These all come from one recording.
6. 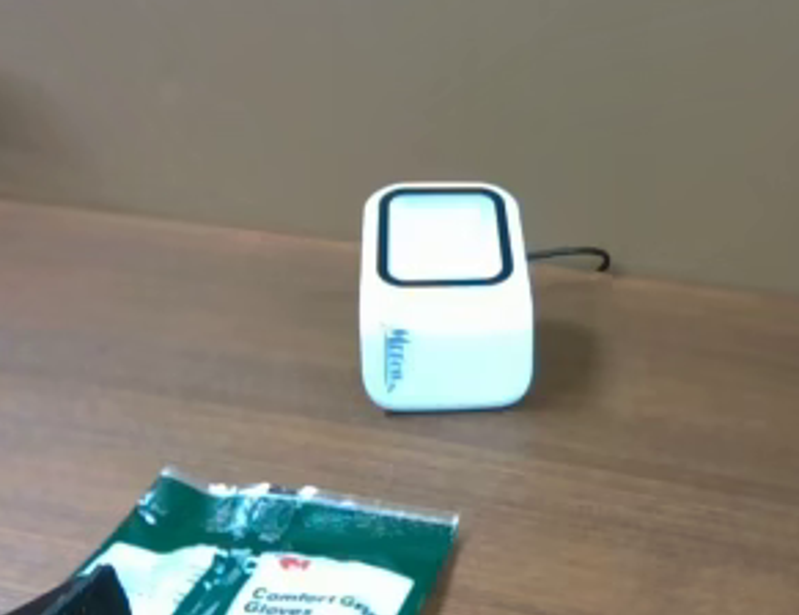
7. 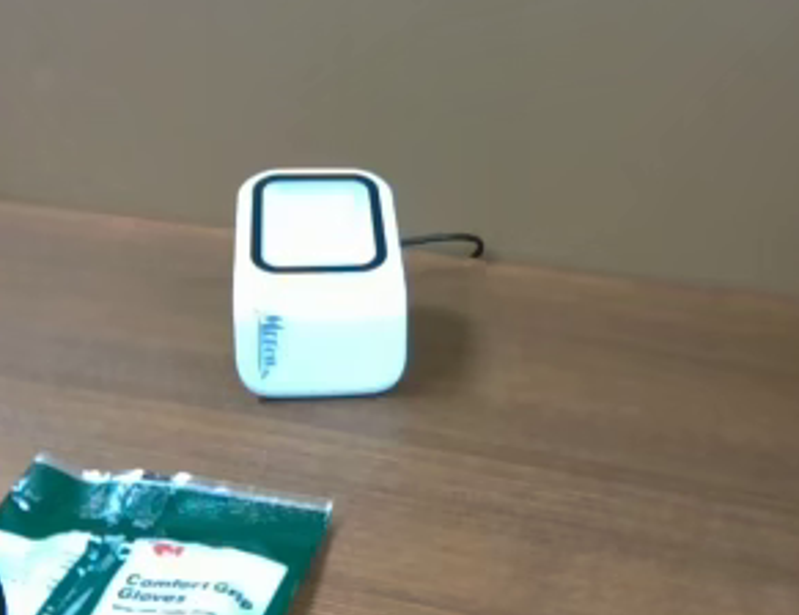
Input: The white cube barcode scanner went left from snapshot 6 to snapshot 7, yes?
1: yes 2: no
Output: 1
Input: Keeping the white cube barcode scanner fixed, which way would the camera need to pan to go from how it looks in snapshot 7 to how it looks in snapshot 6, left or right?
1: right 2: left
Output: 2
